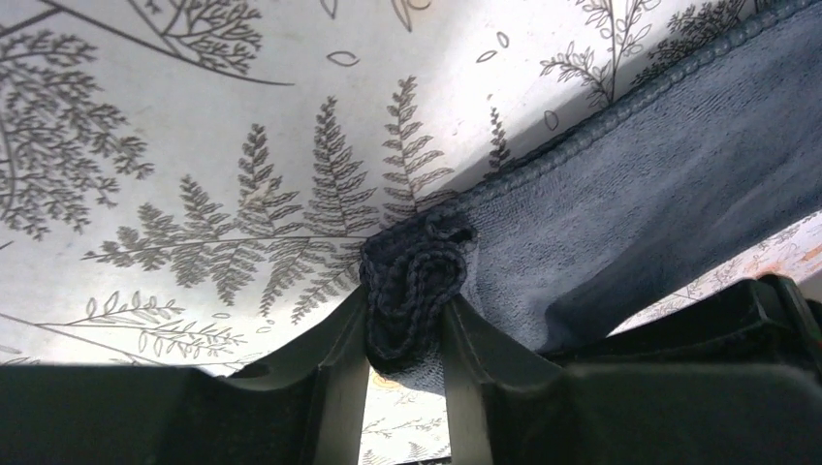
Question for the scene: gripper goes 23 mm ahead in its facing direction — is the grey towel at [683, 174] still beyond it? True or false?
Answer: True
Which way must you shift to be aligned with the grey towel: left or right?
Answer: Right!
